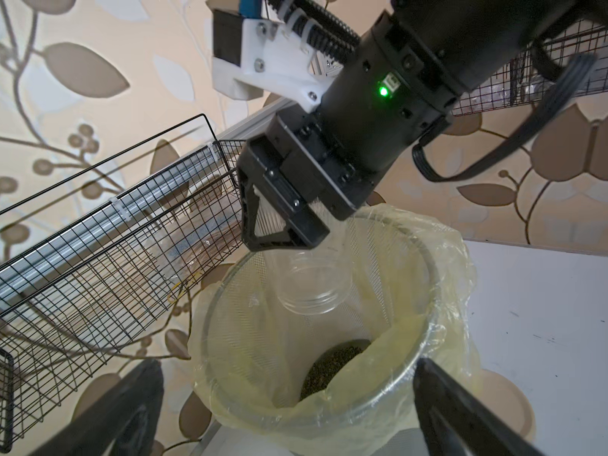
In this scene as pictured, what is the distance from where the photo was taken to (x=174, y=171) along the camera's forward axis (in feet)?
1.256

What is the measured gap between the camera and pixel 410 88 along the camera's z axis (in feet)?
0.444

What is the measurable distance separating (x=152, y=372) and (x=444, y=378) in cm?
9.7

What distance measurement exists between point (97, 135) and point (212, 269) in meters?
0.268

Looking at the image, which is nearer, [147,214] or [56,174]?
[56,174]

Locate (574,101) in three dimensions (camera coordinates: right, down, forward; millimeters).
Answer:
(448, -197, 451)

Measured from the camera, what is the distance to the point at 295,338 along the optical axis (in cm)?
43.5

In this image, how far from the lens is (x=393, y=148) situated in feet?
0.511

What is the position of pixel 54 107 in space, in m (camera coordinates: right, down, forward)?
(-0.313, -0.142, 0.299)

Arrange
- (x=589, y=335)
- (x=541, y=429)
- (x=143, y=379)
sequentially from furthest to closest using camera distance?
(x=589, y=335) > (x=541, y=429) > (x=143, y=379)

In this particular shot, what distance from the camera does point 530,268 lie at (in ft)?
1.719

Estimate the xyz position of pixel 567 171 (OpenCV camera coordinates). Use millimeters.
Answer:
(491, -99, 508)

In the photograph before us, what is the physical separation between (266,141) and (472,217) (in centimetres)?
66.6

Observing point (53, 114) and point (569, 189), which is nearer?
point (53, 114)

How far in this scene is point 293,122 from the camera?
0.151 metres

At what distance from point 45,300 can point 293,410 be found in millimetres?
345

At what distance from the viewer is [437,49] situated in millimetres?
126

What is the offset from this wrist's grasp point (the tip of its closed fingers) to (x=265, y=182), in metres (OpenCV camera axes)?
(-0.019, -0.077, 0.063)

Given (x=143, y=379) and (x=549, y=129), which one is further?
(x=549, y=129)

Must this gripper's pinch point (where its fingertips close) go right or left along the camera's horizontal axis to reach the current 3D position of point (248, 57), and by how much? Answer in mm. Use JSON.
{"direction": "left", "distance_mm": 30}

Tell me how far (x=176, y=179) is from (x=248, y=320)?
0.232m

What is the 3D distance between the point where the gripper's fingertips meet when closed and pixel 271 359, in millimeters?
325

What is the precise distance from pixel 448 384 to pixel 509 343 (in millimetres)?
476

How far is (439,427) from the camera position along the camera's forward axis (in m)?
0.084

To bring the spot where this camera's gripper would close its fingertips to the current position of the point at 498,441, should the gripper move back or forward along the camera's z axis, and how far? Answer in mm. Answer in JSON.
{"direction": "back", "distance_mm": 32}

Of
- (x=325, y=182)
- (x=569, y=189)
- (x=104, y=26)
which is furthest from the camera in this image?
(x=569, y=189)

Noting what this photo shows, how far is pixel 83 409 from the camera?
346mm
